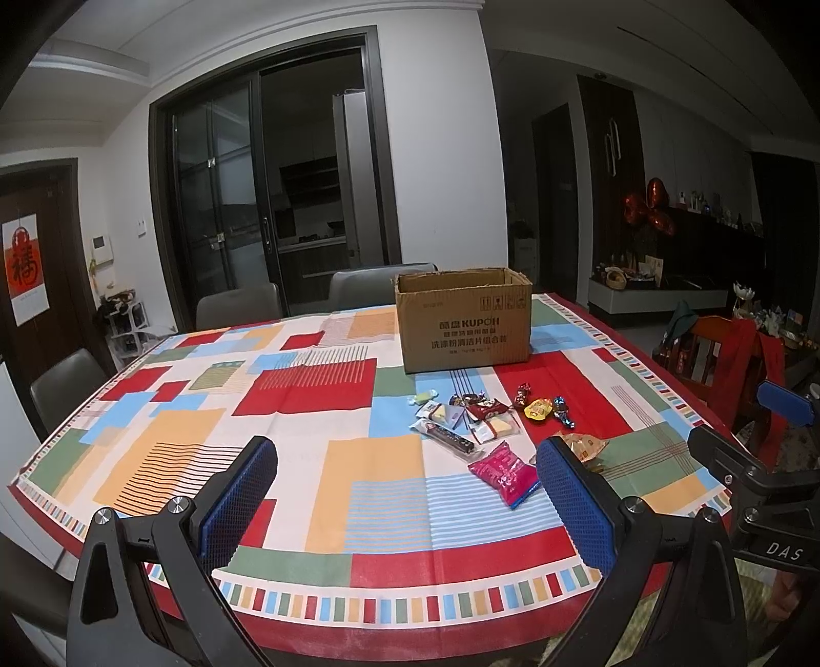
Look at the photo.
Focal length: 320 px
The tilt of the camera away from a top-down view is 68°.
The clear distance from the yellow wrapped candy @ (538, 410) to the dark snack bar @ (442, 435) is 10.0 centimeters.
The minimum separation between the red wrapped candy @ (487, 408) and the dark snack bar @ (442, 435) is 5.0 centimeters.
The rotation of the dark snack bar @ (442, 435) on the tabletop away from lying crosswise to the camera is 43°.
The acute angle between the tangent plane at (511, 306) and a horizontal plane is 89°.
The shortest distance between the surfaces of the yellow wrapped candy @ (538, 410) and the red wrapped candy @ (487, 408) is 2.4 centimeters.
